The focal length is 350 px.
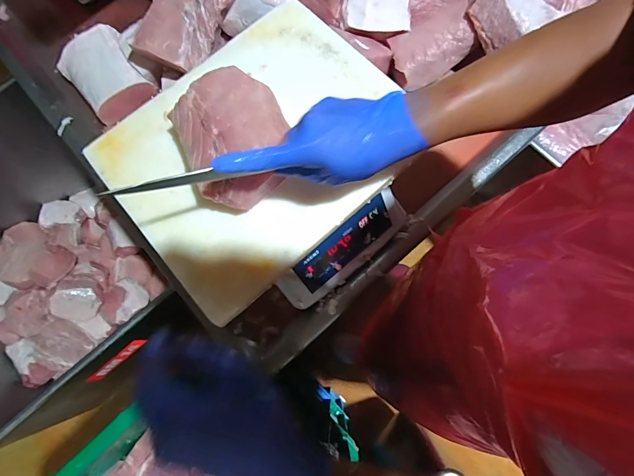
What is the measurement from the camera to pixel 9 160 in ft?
3.511

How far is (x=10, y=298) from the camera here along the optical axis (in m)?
1.087

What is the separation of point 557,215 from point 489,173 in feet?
1.375

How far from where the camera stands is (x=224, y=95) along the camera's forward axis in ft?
1.337

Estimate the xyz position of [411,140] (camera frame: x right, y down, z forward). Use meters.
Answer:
(0.087, -0.090, 0.322)

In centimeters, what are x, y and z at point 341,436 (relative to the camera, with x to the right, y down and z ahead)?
(5.8, 46.4, 81.8)

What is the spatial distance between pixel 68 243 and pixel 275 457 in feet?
3.971

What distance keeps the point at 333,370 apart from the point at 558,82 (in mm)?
1214

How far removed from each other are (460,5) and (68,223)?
4.265ft

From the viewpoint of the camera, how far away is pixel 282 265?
41.1 cm

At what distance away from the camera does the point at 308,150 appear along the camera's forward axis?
322 millimetres

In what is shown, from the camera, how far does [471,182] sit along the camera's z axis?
590mm

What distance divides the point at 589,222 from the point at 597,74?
0.214 metres

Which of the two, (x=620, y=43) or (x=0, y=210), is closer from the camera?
(x=620, y=43)

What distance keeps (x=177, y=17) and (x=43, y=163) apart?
34.30 inches

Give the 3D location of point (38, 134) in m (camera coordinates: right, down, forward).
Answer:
(-0.875, -0.324, 1.099)

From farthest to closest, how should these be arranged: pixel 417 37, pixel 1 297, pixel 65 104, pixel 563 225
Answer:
pixel 1 297
pixel 65 104
pixel 417 37
pixel 563 225

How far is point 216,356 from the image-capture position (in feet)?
0.899

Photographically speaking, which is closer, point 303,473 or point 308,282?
point 303,473

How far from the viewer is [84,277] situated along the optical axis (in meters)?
1.064

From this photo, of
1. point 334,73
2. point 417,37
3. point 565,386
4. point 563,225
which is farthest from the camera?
point 417,37

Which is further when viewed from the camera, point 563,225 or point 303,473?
point 303,473

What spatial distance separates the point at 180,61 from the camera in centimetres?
58.8
